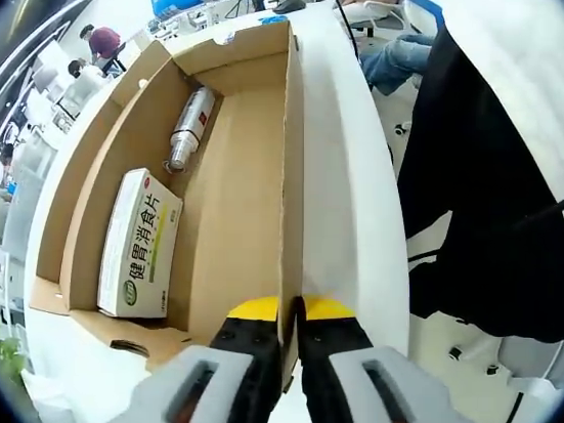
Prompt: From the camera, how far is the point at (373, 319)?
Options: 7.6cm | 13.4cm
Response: 13.4cm

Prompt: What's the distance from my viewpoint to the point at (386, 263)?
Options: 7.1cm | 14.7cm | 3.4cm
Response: 14.7cm

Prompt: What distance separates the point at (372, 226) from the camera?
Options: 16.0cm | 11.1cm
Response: 16.0cm

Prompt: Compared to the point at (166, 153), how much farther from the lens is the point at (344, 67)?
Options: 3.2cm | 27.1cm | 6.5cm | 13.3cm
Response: 3.2cm

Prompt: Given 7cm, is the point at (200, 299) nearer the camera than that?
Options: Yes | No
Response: No

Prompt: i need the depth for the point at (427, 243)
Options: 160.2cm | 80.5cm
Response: 80.5cm

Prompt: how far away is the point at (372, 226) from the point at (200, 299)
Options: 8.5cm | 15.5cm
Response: 15.5cm

